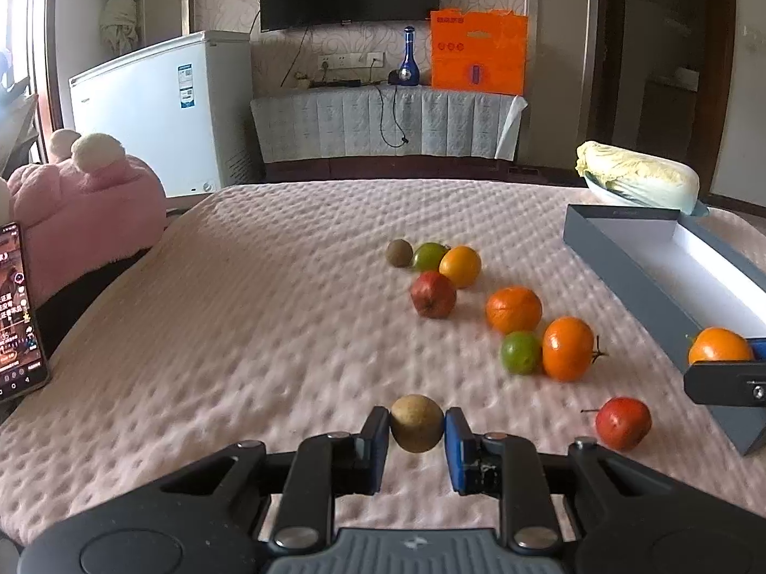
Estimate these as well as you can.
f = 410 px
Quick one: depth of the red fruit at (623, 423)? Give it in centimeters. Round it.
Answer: Its depth is about 19 centimeters.
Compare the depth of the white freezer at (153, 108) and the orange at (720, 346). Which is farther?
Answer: The white freezer is more distant.
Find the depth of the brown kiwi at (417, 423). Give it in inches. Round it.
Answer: It's 6 inches away.
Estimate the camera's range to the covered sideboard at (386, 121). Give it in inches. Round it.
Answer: The covered sideboard at (386, 121) sits about 64 inches away.
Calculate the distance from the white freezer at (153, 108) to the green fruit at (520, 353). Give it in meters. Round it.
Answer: Just about 1.86 meters.
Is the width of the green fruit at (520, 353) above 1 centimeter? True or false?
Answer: true
